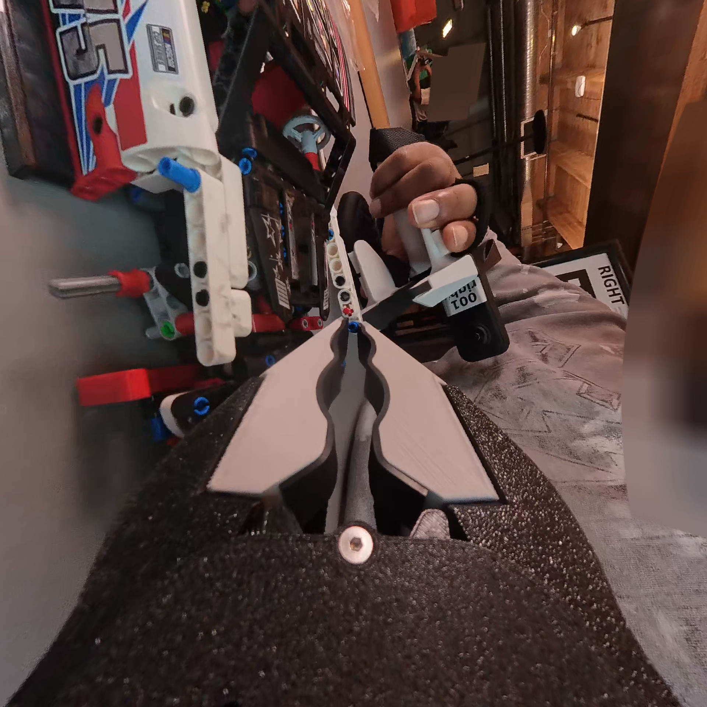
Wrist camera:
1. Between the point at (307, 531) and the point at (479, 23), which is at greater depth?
point at (479, 23)
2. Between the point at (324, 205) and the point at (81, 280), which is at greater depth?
point at (324, 205)
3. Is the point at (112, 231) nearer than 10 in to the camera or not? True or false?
True
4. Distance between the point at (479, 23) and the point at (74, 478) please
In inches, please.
288.6
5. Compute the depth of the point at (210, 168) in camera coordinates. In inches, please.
3.5
